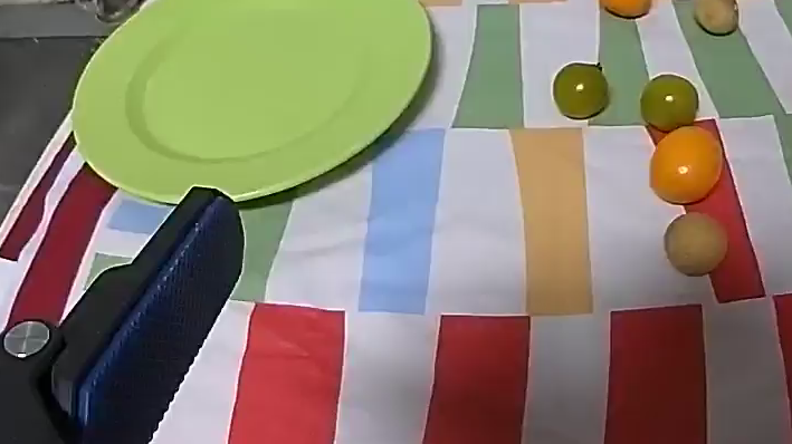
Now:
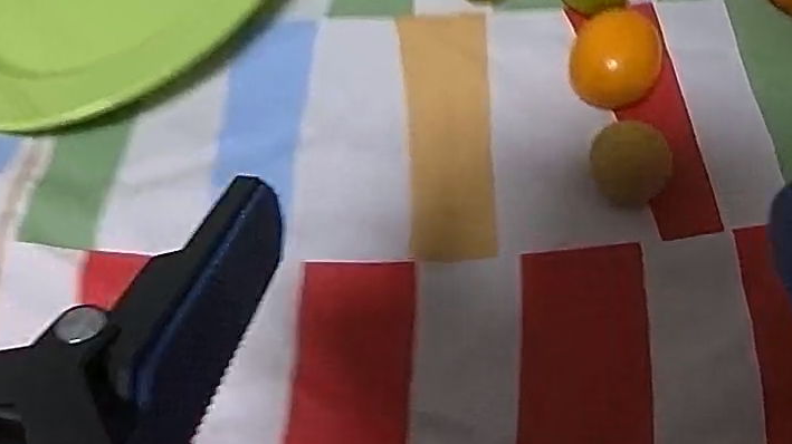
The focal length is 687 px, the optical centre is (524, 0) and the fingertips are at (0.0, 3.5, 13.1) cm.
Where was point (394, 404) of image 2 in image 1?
[511, 421]
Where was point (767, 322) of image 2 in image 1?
out of view
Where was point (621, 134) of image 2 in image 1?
[689, 223]
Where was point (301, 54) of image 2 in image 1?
[432, 155]
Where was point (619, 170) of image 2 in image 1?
[686, 249]
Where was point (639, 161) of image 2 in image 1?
[702, 243]
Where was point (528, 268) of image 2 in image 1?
[615, 321]
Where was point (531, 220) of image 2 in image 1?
[618, 286]
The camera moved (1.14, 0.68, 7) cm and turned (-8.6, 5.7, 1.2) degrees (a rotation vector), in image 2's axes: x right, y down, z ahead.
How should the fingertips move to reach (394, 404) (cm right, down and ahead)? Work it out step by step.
Same point in image 1: (511, 421)
Lens distortion: too large to triangulate
Estimated depth: about 16.3 cm
Right of the camera: about -3.6 cm
Down from the camera: about 11.1 cm
From the fingertips = (right, down, depth) - fingertips = (-3.6, 11.1, 16.3) - (0.0, 3.5, 13.1) = (-3.6, 7.6, 3.2) cm
Between the fingers? no
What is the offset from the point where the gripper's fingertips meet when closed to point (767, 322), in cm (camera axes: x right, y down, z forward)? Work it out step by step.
Same point in image 1: out of view, so can't triangulate
Estimated depth: about 18.1 cm
Right of the camera: about 7.3 cm
Down from the camera: about 9.7 cm
From the fingertips = (right, down, depth) - fingertips = (7.3, 9.7, 18.1) - (0.0, 3.5, 13.1) = (7.3, 6.2, 5.0) cm
Between the fingers? no
